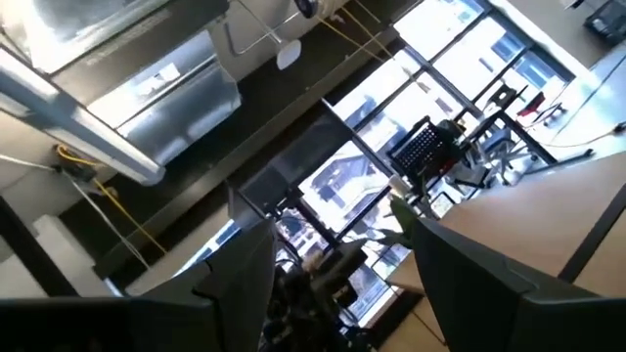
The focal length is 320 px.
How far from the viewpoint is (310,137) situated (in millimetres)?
4157

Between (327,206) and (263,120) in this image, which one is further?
(327,206)

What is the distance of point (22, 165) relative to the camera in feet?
9.13

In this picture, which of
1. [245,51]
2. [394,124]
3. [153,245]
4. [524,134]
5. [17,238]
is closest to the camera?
[17,238]

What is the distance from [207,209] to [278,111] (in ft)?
4.88

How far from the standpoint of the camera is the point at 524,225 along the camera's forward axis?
1.136ft

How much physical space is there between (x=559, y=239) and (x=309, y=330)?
0.45 metres

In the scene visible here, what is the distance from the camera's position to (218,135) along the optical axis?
12.519 feet

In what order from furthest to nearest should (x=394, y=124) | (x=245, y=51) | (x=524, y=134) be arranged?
(x=394, y=124) → (x=245, y=51) → (x=524, y=134)

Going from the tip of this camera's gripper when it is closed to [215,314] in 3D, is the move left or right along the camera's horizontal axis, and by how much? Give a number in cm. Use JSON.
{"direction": "left", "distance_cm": 2.9}

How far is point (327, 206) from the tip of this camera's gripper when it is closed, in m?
4.07

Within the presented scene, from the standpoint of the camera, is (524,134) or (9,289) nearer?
(9,289)

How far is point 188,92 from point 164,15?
71.7 cm

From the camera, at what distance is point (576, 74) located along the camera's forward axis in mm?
4481

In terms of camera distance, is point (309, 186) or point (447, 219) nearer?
point (447, 219)

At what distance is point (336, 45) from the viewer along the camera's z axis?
13.489 ft

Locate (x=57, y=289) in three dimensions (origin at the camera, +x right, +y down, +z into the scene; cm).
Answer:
(-58.1, 25.1, 69.2)

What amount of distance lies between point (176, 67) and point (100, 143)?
3.058 ft

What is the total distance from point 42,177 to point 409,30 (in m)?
4.67

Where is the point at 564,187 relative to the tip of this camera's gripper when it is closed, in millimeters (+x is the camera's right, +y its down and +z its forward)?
(255, -7, 230)

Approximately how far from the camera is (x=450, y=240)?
0.09 metres

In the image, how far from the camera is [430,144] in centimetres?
272.2

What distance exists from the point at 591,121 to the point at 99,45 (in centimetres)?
456.0

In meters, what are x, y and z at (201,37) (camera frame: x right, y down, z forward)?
(-1.060, -1.245, 2.816)

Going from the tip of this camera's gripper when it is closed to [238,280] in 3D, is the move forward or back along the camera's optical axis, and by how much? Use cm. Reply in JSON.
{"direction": "back", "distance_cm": 4.2}

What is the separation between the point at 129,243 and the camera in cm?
360.0

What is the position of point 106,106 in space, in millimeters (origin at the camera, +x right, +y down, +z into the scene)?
(-1786, -590, 2622)
